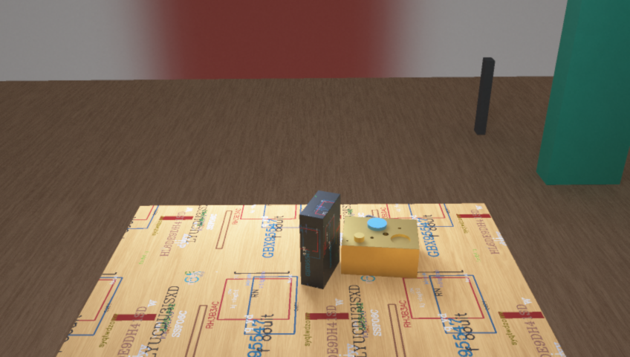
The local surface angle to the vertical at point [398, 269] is 0°.
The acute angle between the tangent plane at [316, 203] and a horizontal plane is 0°.
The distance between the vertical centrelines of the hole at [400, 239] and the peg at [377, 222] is 7.1 centimeters.
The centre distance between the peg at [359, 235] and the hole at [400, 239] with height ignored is 8.8 centimeters.
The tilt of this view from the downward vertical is 63°.
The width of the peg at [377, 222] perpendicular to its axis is 4.2 centimeters.
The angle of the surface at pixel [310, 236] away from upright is 0°.
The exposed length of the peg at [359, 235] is 1.2 centimeters.
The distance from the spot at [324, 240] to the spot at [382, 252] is 14.0 centimeters.
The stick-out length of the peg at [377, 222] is 0.8 centimeters.
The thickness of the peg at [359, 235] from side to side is 2.2 centimeters.
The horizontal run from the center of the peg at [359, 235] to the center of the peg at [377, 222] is 7.0 centimeters.
